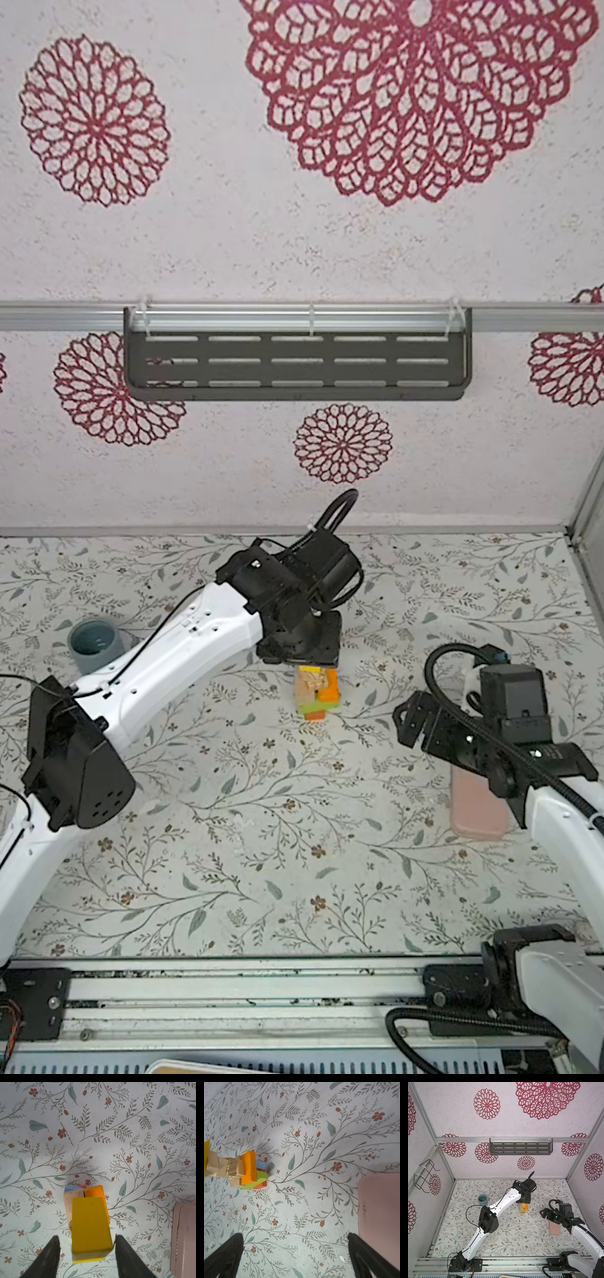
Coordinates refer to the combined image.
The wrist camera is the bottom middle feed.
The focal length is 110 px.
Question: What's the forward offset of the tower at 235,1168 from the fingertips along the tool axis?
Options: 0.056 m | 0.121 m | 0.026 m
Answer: 0.121 m

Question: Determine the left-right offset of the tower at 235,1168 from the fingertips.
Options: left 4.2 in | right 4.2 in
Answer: left 4.2 in

